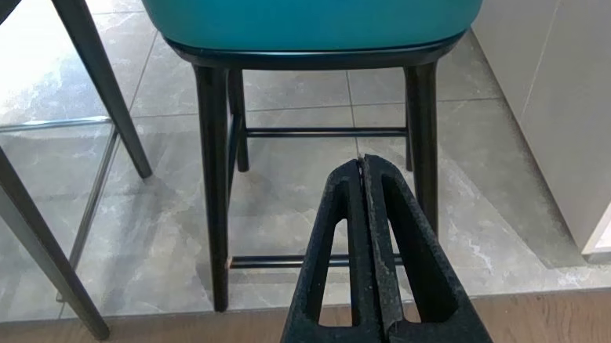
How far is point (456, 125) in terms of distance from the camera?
51.35 inches

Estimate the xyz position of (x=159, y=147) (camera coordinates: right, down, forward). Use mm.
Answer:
(-375, -61, 1311)

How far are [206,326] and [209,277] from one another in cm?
10.8

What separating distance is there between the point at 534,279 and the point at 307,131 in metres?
0.557

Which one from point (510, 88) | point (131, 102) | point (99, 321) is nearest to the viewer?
point (99, 321)

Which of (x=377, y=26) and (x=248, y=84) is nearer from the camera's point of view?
(x=377, y=26)

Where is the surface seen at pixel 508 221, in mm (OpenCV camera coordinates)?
(439, 107, 1070)

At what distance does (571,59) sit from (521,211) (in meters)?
0.350

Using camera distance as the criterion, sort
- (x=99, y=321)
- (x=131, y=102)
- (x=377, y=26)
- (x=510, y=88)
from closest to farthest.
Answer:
(x=377, y=26) < (x=99, y=321) < (x=510, y=88) < (x=131, y=102)

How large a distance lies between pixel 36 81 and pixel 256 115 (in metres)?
0.723

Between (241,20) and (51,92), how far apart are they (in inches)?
47.79

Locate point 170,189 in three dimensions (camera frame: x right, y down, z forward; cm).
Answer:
(-31.9, 4.2, 120.2)

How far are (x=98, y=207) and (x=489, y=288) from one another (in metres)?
0.876

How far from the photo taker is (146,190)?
120.3cm

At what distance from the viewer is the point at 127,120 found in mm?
1109

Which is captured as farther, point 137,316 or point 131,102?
point 131,102

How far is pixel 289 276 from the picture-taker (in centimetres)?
101.1

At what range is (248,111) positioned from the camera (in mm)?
1399

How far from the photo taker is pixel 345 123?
4.396 feet

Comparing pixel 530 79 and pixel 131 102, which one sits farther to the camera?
pixel 131 102

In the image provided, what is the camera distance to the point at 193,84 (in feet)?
4.927

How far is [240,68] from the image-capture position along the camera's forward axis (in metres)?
0.592

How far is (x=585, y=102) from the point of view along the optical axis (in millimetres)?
850
